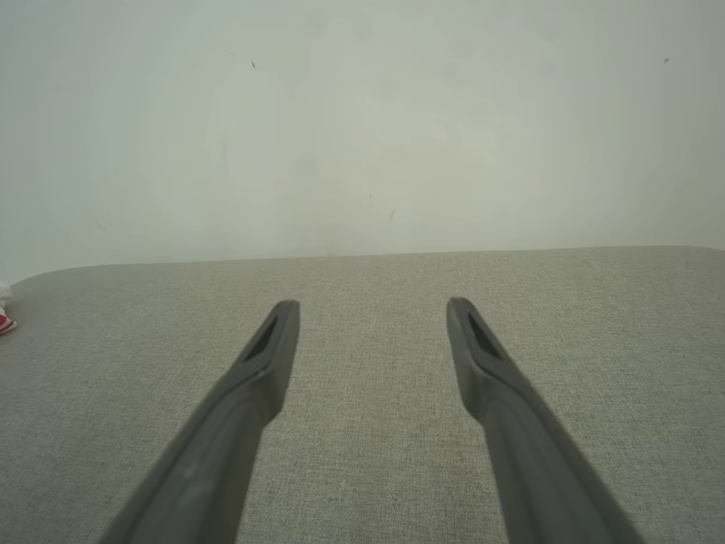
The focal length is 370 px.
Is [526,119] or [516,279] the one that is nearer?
[516,279]

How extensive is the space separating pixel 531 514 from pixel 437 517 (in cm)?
16.1

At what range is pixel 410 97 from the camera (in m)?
0.515

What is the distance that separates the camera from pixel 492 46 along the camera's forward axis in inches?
18.38

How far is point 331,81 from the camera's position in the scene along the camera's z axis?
0.525 m

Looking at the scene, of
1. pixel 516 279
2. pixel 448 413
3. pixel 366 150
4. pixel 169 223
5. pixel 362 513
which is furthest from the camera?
pixel 169 223

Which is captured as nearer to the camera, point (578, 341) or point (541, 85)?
point (578, 341)

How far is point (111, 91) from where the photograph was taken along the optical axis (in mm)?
591

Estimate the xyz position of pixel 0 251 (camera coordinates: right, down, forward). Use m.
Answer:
(-0.761, -0.044, 0.793)

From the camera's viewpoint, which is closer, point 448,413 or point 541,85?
point 448,413

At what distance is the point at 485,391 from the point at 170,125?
66.7cm

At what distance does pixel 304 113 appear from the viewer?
21.72 inches

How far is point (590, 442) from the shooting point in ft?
0.690

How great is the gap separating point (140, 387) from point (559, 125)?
57.0 centimetres

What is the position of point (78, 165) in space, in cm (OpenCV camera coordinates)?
(-49.5, -18.7, 66.2)

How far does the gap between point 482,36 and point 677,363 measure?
0.434 meters

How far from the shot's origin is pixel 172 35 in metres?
0.536

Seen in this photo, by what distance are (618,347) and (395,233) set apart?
1.287 ft

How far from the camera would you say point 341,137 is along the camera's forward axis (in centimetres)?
55.7

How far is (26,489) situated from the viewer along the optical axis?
0.239 m

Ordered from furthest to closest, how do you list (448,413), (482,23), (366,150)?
(366,150), (482,23), (448,413)

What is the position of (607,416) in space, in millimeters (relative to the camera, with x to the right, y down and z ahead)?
(155, 91, 222)

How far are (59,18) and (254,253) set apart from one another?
45.5cm
